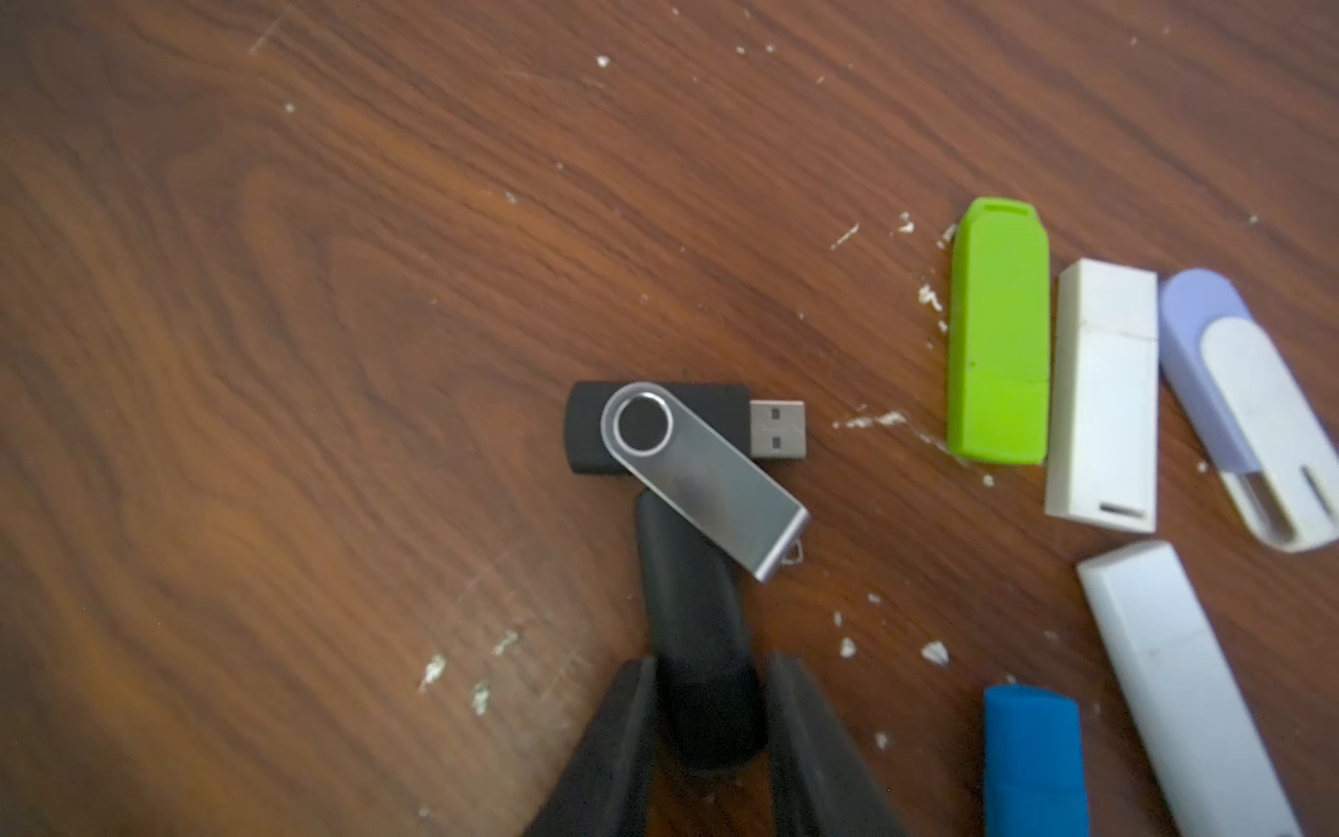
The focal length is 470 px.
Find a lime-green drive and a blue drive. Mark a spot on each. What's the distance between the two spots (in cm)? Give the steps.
Lime-green drive: pixel (1001, 248), depth ≈ 11.0 cm
Blue drive: pixel (1034, 739), depth ≈ 9.0 cm
Gap in the image plane ≈ 9.5 cm
Depth gap = 11.0 - 9.0 = 2.0 cm
Straight-line distance = sqrt(gap in the image plane^2 + depth gap^2) = sqrt(9.5^2 + 2.0^2) = 9.7 cm
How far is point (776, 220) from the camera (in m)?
0.12
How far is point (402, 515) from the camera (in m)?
0.10
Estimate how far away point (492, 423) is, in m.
0.11
